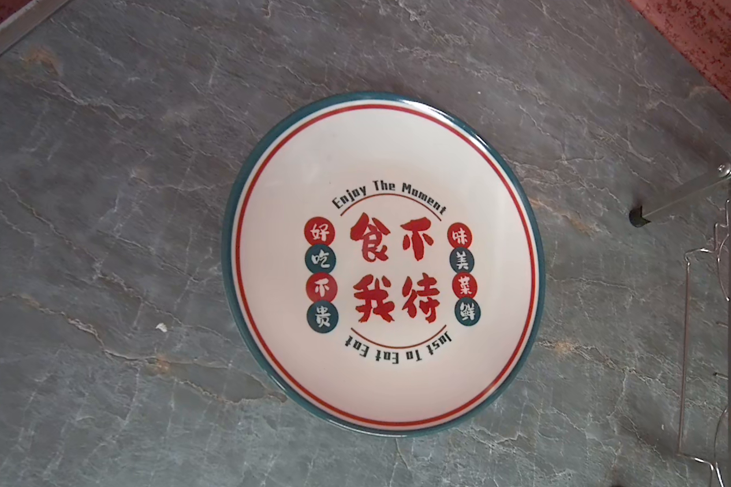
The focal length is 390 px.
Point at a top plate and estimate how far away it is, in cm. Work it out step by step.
Position in the image: (384, 259)
Edge pixels: (382, 93), (382, 433)
Apparent size = 433 - 93 = 340 px
Actual size ≈ 19.7 cm
Distance = focal length × actual size / apparent size = 390 × 19.7 / 340 = 22.6 cm
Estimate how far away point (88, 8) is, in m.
0.242
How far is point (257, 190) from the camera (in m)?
0.222
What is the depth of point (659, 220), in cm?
36.0
